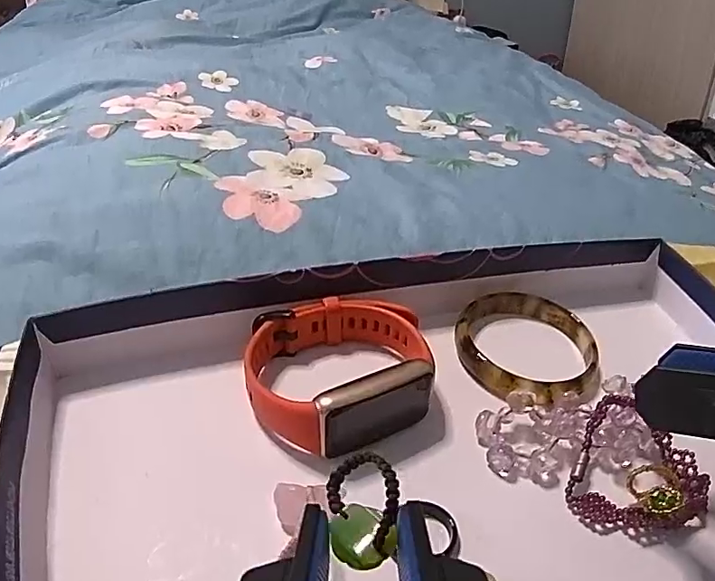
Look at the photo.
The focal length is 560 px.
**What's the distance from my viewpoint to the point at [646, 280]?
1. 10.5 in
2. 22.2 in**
1.

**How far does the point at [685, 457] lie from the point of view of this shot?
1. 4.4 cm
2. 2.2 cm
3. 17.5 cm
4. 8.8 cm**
3.

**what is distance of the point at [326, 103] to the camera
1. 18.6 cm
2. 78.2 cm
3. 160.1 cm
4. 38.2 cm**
2.

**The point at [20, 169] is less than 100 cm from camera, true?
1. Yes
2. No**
1.

